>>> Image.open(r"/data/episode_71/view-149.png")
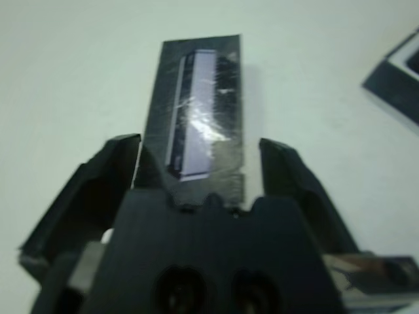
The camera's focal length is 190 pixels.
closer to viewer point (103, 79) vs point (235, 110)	point (235, 110)
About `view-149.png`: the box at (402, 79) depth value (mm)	103
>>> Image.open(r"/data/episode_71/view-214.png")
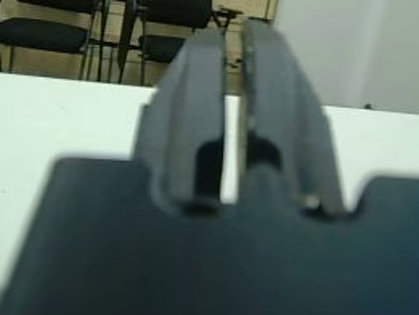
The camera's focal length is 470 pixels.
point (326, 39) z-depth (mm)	3143
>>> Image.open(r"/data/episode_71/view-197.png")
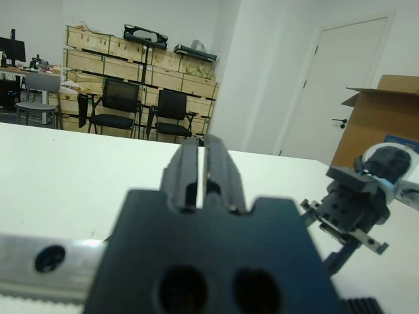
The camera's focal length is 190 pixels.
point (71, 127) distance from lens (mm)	2549
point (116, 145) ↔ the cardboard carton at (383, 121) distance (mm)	2535
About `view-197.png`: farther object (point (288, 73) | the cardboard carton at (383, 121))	point (288, 73)
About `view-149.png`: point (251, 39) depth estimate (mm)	157
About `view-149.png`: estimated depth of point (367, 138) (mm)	111
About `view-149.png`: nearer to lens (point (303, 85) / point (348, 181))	point (348, 181)
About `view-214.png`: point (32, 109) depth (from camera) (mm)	602
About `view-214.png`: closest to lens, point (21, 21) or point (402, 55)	point (21, 21)
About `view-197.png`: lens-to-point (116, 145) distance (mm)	624
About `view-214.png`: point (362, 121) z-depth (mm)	764
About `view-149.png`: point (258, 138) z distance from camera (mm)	121
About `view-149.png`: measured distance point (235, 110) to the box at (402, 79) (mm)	97
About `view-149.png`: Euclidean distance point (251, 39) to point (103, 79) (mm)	129
